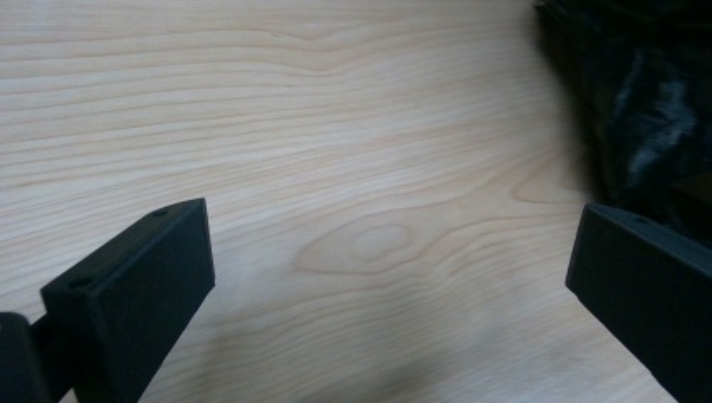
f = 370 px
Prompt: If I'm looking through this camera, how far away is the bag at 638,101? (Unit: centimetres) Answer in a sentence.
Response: From the lens, the bag at 638,101 is about 14.8 cm away.

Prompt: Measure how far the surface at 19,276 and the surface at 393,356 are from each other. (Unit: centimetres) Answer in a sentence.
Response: The surface at 393,356 lies at a distance from the surface at 19,276 of about 11.1 cm.

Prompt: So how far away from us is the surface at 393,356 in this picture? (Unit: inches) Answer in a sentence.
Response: Relative to the camera, the surface at 393,356 sits at a depth of 4.3 in.

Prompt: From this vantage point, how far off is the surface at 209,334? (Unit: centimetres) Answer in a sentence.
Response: The surface at 209,334 is at a depth of 10.4 cm.

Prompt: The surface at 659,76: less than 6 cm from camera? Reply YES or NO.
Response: NO

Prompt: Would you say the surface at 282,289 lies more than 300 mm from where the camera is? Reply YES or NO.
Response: NO

